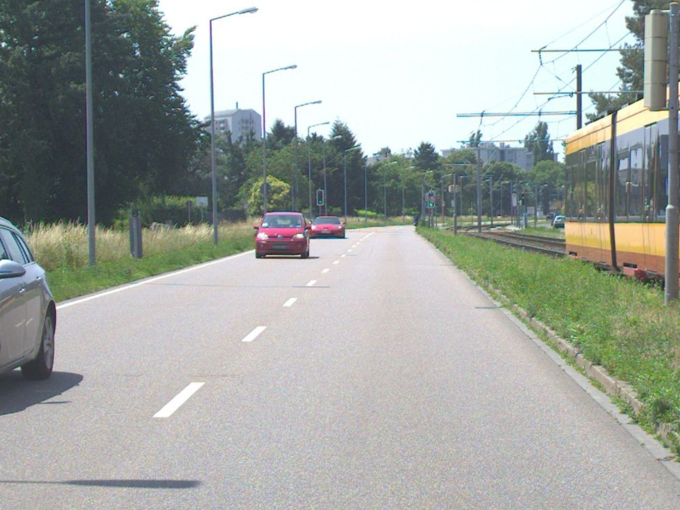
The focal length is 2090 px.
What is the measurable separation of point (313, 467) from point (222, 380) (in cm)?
634

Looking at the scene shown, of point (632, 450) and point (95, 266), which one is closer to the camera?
point (632, 450)

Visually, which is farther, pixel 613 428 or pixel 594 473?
pixel 613 428

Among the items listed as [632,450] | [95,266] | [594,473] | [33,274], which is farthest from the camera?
[95,266]

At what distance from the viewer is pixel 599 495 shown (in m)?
11.4

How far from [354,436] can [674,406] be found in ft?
7.24

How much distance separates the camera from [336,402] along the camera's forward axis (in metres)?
17.0

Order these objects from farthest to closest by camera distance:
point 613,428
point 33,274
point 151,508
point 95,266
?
point 95,266
point 33,274
point 613,428
point 151,508

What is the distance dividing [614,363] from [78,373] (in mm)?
4990

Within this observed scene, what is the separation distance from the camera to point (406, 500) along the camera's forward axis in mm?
11210

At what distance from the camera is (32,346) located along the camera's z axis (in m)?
17.3

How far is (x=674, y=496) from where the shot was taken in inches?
449

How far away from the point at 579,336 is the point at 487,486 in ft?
37.7

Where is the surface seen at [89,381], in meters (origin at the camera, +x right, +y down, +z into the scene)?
(-2.26, 1.13, 18.96)

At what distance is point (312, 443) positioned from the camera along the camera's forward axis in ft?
45.7

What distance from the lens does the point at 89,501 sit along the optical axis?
1118cm

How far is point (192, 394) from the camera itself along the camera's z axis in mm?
17591

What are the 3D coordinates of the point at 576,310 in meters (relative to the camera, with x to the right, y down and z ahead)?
(3.01, 0.70, 26.54)

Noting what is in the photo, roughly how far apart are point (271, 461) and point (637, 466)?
89.3 inches

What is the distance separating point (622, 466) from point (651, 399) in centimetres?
332

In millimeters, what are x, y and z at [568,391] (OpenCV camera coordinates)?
(1981, 1173, 18000)

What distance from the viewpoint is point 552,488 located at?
38.7ft
